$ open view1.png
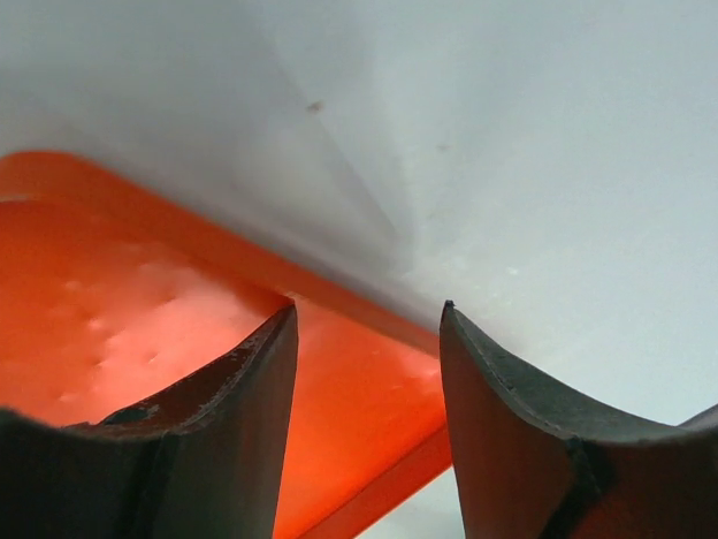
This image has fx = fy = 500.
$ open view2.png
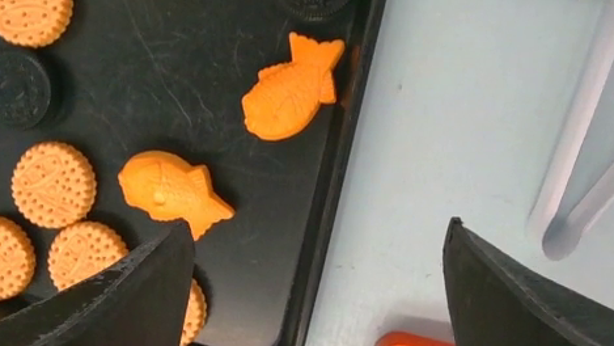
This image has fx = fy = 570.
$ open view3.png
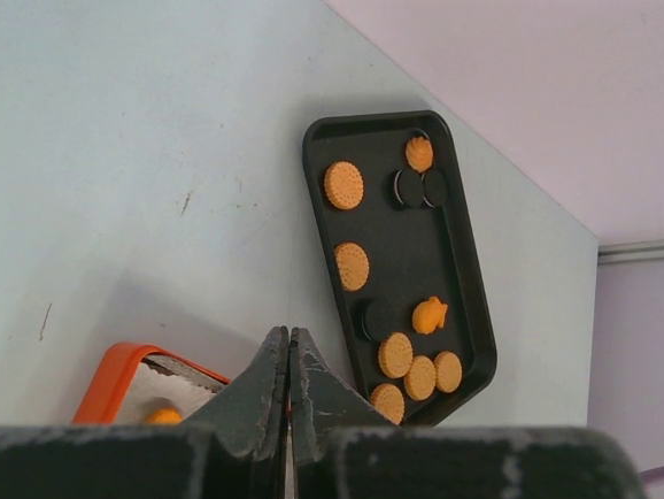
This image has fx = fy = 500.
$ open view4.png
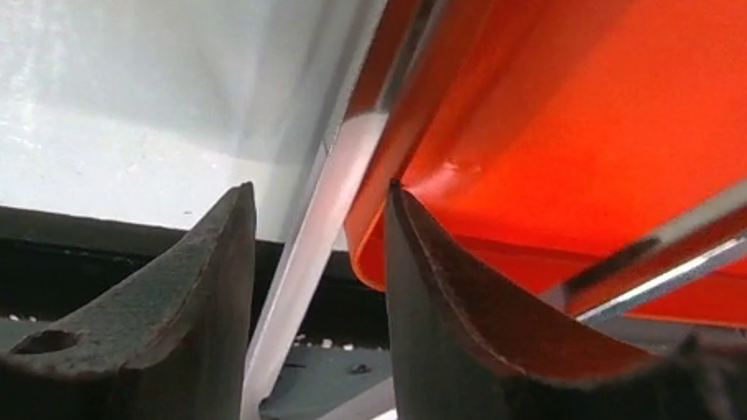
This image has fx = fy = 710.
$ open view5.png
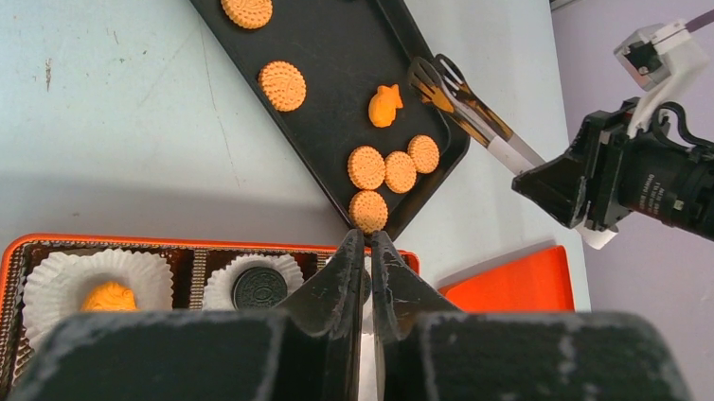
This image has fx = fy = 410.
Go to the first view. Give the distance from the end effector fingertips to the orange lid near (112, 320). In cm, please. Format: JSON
{"value_cm": 7.0}

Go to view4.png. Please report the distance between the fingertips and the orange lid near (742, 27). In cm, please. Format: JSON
{"value_cm": 9.9}

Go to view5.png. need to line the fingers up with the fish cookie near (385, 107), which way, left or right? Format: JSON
{"value": "right"}

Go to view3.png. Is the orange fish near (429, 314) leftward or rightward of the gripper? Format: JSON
{"value": "right"}

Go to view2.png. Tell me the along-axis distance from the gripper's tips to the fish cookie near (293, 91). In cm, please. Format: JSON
{"value_cm": 12.8}

